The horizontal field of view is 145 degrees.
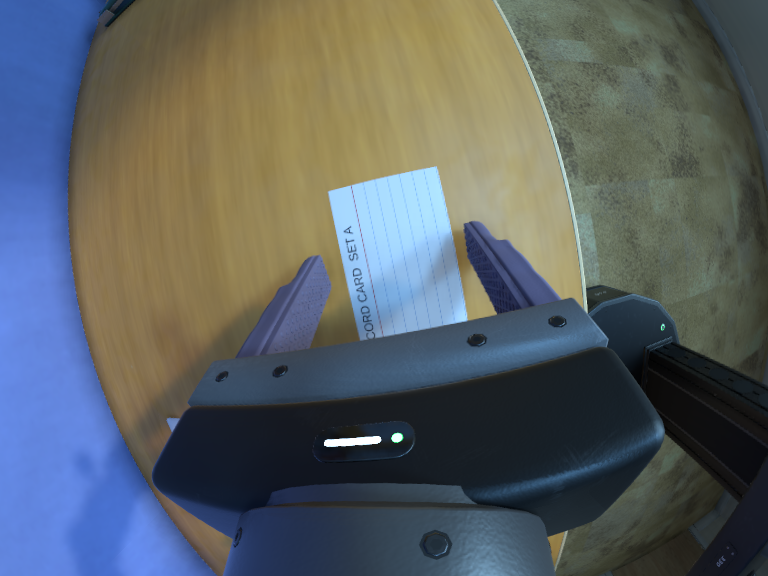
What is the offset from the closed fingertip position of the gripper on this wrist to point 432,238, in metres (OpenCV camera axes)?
(0.025, -0.013, 0.012)

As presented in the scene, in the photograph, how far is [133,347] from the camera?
24.5 cm

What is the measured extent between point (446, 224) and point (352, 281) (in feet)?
0.24

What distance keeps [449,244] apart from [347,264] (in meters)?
0.07

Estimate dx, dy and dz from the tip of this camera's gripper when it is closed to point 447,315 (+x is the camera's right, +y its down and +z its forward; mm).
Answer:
(36, 38, 17)

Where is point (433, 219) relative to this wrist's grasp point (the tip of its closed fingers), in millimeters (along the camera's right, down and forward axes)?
(26, -26, 10)

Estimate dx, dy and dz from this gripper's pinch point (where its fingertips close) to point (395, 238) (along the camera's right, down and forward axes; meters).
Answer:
(0.001, -0.013, 0.015)

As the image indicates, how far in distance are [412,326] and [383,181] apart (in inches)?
3.95

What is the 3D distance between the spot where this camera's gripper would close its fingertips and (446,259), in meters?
0.04

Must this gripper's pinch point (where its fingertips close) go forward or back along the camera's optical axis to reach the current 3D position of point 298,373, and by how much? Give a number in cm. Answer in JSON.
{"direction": "back", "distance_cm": 11.2}

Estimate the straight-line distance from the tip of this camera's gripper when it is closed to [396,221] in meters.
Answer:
0.03

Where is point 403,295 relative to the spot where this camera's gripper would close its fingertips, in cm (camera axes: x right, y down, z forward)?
(0.7, 2.5, 1.9)

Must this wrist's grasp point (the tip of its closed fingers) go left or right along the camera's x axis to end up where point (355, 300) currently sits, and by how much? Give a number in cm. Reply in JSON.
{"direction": "left", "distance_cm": 2.6}

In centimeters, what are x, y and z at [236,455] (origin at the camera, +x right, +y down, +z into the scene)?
(-3.1, 3.5, 5.1)

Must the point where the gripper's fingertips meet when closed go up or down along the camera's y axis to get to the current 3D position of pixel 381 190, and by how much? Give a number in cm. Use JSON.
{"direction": "up", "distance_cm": 4.6}

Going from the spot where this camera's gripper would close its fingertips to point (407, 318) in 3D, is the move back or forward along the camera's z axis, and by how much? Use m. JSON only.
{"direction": "forward", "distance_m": 0.020}

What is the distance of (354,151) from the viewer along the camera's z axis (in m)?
0.20

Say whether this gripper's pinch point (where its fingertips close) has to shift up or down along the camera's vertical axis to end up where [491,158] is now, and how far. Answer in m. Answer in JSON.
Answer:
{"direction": "up", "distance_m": 0.069}

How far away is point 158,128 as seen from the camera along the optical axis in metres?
0.21

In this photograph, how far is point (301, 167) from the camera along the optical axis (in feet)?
0.66
